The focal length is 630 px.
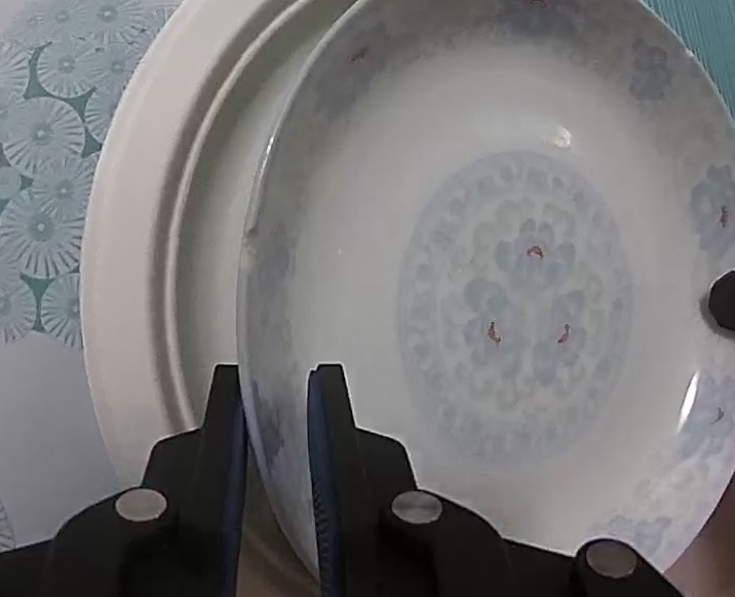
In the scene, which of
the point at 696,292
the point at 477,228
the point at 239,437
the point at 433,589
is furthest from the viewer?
the point at 696,292

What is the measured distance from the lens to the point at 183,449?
93 millimetres

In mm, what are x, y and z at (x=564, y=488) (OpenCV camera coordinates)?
(59, 57, 175)

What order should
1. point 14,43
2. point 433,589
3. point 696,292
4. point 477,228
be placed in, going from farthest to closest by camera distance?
point 696,292, point 477,228, point 14,43, point 433,589

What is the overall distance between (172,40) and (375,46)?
0.143 feet

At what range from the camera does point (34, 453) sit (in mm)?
127

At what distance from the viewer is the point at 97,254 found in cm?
11.5

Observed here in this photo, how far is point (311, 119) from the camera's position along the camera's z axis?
0.403 feet

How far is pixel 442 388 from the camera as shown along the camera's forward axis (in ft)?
0.510

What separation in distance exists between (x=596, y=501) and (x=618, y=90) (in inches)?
4.78

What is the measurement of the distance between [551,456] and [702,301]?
7.2cm

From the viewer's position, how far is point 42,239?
0.417 feet

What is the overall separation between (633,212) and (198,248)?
131 mm

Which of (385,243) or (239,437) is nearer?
(239,437)

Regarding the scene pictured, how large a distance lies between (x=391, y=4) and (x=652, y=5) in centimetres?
15.4

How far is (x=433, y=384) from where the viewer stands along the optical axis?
0.154 meters

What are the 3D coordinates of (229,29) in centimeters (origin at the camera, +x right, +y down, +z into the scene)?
(-2.9, -5.8, 12.4)

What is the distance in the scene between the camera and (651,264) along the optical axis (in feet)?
0.614

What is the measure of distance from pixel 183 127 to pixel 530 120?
0.094 m

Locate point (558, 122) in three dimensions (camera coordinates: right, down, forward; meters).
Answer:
(0.055, -0.048, 0.168)

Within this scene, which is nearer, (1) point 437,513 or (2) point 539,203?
(1) point 437,513

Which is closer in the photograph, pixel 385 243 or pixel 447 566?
pixel 447 566

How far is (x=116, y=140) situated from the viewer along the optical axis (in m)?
0.116
